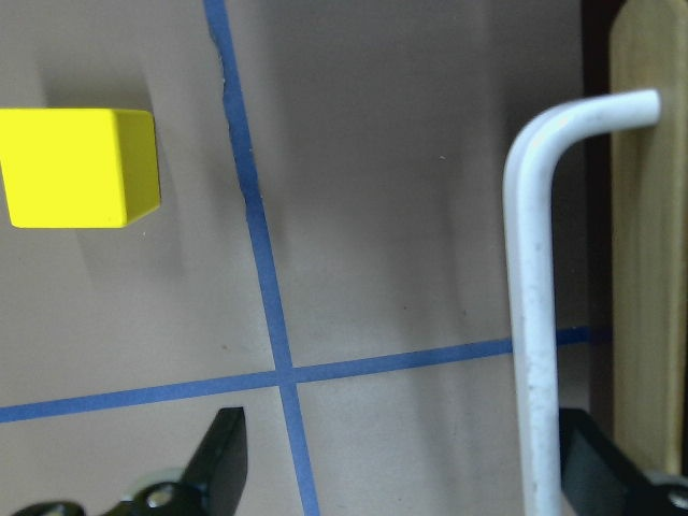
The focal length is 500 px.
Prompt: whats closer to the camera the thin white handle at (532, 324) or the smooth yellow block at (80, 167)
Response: The thin white handle.

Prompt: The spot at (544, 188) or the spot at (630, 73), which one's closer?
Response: The spot at (544, 188).

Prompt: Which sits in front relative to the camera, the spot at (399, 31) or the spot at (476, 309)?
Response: The spot at (399, 31).

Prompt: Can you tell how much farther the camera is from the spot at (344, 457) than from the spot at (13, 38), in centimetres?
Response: Roughly 7.3 centimetres.

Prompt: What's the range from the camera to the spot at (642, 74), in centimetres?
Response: Roughly 14.8 centimetres.

